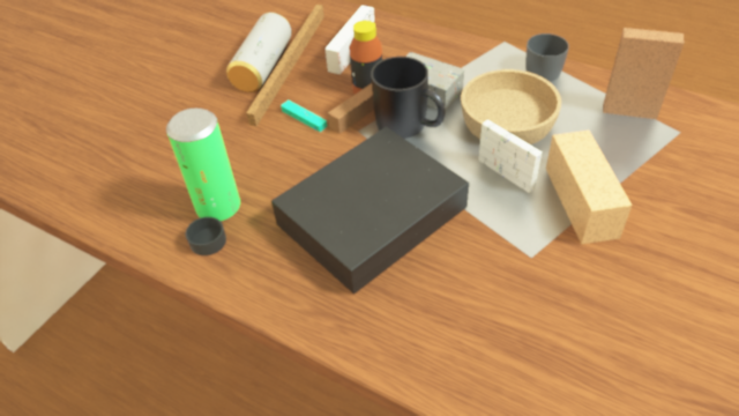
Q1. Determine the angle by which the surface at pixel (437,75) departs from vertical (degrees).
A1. 90

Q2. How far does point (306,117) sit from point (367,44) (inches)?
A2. 5

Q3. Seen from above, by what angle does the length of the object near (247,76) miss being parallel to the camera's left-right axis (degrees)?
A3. 76

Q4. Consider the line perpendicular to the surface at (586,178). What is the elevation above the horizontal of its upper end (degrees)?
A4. 90

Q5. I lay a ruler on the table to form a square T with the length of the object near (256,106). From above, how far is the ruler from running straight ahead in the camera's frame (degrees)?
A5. 74

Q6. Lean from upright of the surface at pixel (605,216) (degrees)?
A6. 0

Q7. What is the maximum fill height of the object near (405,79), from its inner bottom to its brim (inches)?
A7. 3

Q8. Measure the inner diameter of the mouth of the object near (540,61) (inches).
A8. 2

